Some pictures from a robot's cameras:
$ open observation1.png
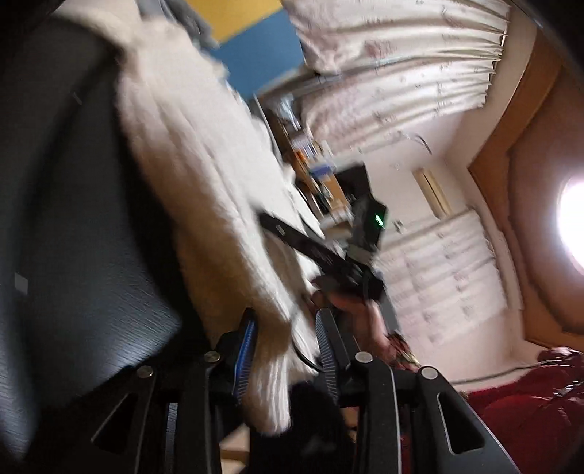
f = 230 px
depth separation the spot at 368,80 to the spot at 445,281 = 164.1 cm
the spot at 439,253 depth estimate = 276.2 cm
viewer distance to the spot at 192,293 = 11.7 cm
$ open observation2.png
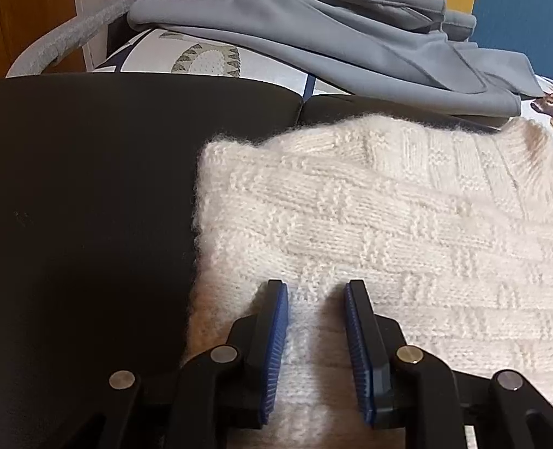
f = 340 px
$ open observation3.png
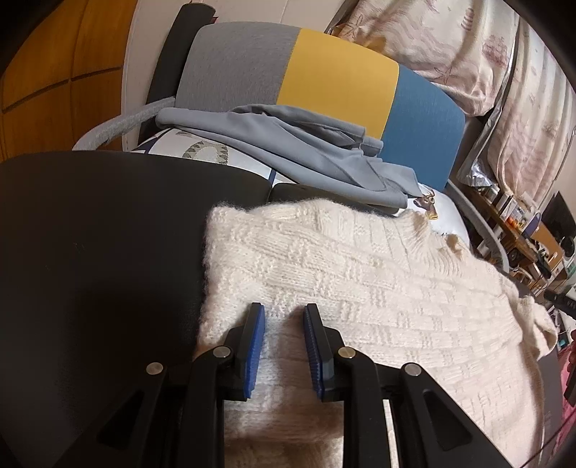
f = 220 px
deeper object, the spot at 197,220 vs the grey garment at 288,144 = the grey garment at 288,144
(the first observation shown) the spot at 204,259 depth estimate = 12.1 cm
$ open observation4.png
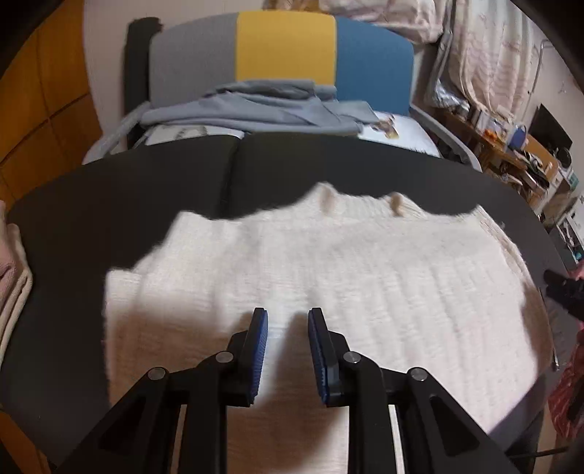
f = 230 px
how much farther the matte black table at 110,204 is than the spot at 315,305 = 11.1 cm
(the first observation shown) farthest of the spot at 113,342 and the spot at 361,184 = the spot at 361,184
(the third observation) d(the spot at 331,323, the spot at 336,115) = 71.5 cm
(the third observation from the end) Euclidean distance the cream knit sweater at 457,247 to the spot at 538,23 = 80.9 cm
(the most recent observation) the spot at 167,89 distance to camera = 62.8 cm
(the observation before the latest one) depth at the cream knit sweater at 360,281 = 14.9 cm
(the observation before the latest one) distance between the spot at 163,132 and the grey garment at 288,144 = 35.4 cm
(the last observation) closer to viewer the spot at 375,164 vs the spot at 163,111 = the spot at 375,164
